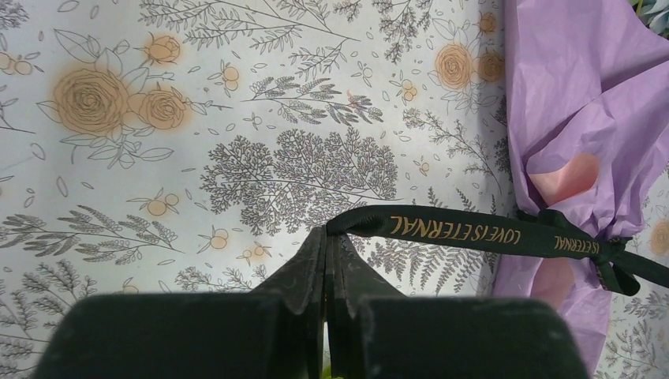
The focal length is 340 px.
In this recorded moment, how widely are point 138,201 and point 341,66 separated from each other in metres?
0.177

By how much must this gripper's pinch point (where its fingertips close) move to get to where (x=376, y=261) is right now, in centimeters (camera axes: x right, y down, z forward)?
(3.7, 4.0, 14.1)

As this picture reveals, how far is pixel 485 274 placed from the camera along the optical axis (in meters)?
0.330

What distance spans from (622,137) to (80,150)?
0.443m

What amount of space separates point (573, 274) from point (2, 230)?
0.413 metres

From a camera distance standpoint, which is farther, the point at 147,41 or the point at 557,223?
the point at 557,223

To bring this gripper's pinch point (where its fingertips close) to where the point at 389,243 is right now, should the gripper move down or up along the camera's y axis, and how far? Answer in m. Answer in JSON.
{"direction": "down", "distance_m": 0.025}

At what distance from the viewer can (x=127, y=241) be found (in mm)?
226

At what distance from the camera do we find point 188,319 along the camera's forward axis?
0.103ft

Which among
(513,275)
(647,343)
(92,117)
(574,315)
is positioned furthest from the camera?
(647,343)

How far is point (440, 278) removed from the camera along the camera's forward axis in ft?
1.028

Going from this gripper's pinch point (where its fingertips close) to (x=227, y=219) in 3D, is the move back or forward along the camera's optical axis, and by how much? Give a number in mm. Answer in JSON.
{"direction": "forward", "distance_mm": 97}

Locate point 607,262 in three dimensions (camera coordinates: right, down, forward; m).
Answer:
(0.228, 0.058, 0.281)

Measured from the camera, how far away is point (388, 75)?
27.9 cm

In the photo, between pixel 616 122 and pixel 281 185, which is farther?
pixel 616 122

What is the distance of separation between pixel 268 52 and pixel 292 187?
100 mm

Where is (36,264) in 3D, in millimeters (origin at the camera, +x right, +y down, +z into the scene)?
(-188, 45, 211)

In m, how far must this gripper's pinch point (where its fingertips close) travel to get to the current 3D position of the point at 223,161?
0.129

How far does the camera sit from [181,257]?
238 mm

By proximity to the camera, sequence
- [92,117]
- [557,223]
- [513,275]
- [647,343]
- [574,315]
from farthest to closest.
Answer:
1. [647,343]
2. [574,315]
3. [513,275]
4. [557,223]
5. [92,117]

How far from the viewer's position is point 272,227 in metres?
0.258

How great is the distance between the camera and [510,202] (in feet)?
1.095

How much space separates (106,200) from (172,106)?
75 mm

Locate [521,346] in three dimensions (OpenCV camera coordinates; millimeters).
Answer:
(16, 14, 30)

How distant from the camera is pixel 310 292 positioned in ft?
0.254

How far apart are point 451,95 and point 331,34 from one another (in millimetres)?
119
